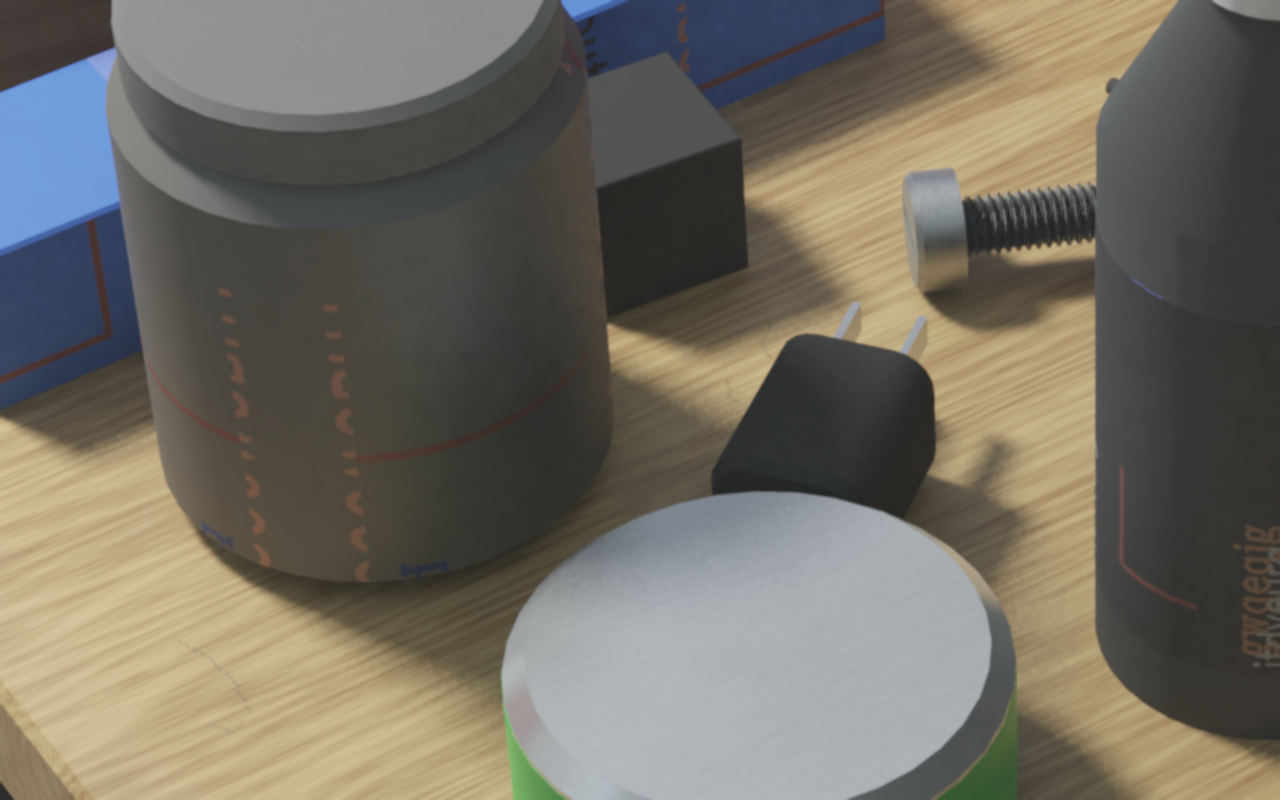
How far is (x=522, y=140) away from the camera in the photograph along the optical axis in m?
0.86

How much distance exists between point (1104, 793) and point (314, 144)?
0.17 meters

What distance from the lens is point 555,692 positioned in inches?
32.84

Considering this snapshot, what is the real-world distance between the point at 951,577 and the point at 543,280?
0.09m

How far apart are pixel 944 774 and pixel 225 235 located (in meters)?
0.15

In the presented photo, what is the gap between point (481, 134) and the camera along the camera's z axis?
851 millimetres

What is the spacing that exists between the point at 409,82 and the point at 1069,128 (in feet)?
0.64

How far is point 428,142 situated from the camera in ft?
2.77

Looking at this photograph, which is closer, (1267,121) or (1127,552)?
(1267,121)

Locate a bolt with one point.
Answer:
[984, 224]

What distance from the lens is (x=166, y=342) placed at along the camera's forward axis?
887 millimetres

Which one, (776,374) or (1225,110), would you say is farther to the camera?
(776,374)

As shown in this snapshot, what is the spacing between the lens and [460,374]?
0.87 metres

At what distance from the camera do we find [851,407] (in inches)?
35.15

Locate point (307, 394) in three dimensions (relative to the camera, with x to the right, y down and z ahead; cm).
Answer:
(-5.7, -0.1, 87.3)

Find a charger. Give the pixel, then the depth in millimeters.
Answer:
[837,422], 890 millimeters

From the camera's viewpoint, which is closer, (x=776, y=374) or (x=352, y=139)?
(x=352, y=139)

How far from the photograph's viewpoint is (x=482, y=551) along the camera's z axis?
35.48 inches

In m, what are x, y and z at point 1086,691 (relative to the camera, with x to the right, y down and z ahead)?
(0.077, 0.050, 0.877)
